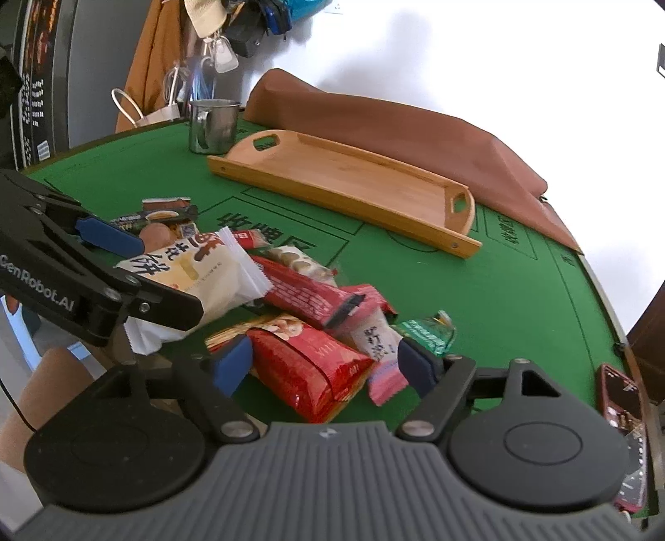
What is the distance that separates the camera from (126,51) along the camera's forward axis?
2.869 feet

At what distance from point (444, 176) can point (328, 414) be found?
52.4cm

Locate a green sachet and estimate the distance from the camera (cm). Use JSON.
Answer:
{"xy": [428, 333], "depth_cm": 21.4}

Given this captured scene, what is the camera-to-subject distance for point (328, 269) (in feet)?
0.879

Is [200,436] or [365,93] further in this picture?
[365,93]

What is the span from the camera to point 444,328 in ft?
0.718

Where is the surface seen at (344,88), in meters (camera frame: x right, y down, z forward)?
(0.066, -0.668, 1.045)

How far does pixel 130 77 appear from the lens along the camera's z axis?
852mm

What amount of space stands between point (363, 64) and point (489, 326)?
41.85 inches

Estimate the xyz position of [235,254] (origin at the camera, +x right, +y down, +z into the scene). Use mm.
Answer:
(-65, -7, 213)

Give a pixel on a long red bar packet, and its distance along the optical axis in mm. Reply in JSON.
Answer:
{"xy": [308, 296], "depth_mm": 199}

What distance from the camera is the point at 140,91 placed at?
0.896m

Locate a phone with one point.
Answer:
(624, 416)

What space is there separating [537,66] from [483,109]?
0.907ft

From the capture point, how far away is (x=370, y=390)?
0.571 ft

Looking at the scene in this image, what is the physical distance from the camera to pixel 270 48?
1.069 m

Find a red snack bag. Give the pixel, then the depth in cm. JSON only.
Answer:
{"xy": [308, 366], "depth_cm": 14.5}

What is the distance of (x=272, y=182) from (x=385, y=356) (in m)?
0.285

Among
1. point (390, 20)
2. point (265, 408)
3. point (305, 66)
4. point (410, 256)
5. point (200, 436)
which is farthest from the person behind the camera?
point (305, 66)

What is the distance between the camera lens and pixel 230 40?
0.776 m

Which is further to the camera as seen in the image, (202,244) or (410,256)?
(410,256)
